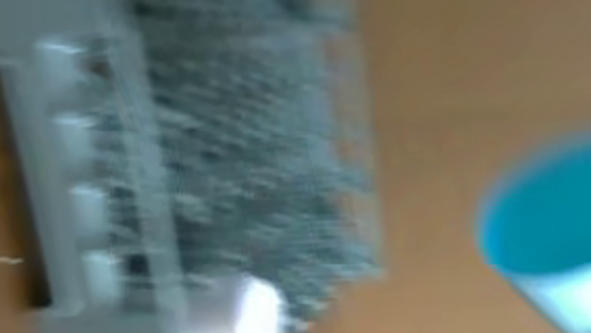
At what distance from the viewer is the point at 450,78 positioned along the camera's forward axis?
0.914 m

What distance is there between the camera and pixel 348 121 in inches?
33.13

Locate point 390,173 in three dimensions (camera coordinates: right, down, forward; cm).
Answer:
(13.0, 1.2, 96.3)

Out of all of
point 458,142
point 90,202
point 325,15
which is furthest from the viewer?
point 458,142

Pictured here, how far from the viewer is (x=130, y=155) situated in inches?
14.37

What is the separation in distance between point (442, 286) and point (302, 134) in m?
0.343

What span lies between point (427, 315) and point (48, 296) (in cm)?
69.9

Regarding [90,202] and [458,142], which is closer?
[90,202]

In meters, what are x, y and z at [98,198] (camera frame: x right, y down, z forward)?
(-0.112, 0.018, 0.379)

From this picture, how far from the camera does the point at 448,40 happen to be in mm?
905

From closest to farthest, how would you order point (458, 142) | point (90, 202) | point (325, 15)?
point (90, 202) → point (325, 15) → point (458, 142)

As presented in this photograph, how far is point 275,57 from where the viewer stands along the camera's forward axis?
2.465 feet

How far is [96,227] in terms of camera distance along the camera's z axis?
14.95 inches

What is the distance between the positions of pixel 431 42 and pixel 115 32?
0.627m

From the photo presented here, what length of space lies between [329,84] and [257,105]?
171mm

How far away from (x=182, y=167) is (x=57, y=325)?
207mm

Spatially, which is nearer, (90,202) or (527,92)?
(90,202)

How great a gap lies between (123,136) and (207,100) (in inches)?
10.11

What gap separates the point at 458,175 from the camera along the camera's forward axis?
0.937 metres

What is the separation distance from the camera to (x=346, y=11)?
92.1 cm

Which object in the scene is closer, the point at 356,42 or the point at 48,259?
the point at 48,259

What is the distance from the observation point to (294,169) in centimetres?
75.3

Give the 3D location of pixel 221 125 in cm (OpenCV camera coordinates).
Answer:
(-7.0, -3.7, 63.2)
